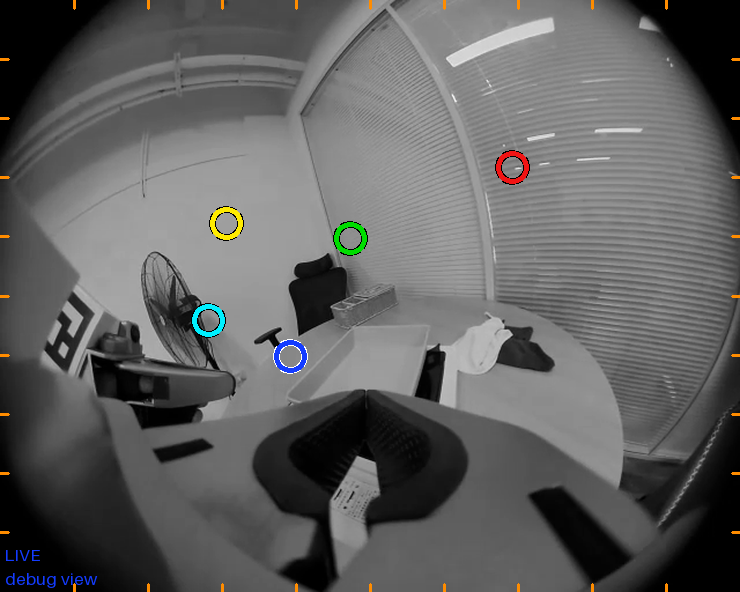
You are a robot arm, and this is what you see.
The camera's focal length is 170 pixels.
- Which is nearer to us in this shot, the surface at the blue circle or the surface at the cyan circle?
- the surface at the blue circle
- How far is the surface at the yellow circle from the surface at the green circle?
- 0.935 m
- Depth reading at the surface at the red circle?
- 0.391 m
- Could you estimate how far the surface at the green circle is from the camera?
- 1.146 m
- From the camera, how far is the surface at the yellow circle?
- 0.998 m
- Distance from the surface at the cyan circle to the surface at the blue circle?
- 0.984 m
